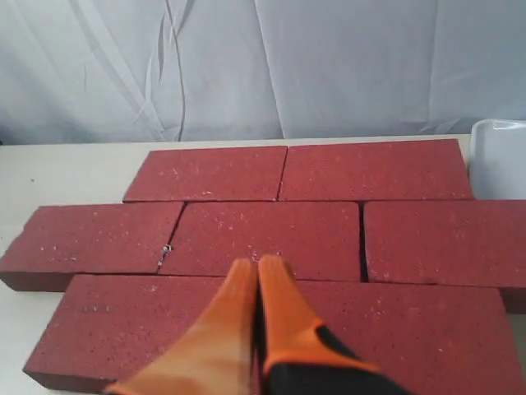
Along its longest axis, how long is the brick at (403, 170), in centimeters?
23 cm
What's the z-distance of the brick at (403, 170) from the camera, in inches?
21 in
